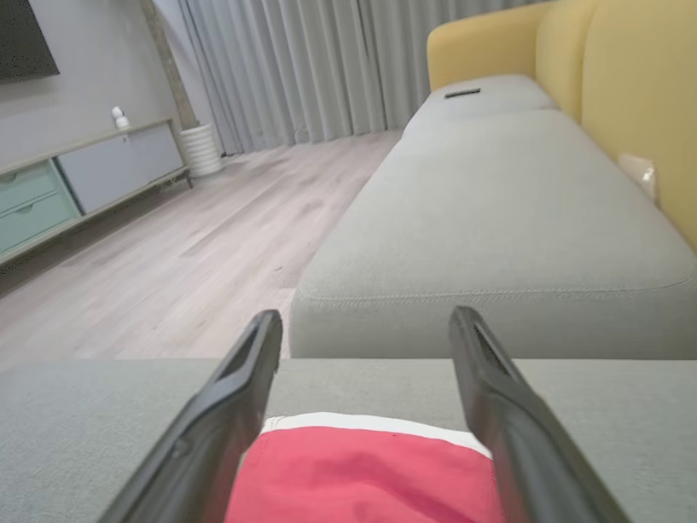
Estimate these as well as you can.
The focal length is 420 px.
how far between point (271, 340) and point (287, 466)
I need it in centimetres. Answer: 16.4cm
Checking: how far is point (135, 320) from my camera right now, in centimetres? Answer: 142.3cm
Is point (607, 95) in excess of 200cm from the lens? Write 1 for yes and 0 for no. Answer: 0
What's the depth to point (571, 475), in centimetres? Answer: 6.0cm
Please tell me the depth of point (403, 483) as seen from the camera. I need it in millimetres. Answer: 198mm
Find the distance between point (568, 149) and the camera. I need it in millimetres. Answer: 903mm
